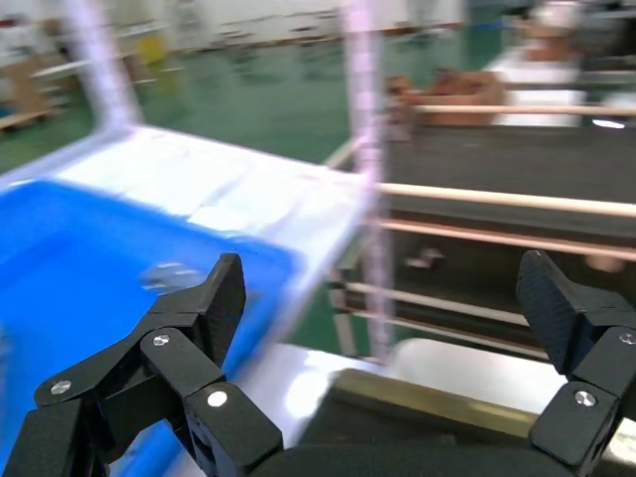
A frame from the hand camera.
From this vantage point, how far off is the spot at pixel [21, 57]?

Estimated at 499.4 cm.

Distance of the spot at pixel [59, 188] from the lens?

55.0 cm.

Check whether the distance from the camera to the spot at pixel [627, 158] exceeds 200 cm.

No.

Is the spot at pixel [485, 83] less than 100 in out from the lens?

Yes.

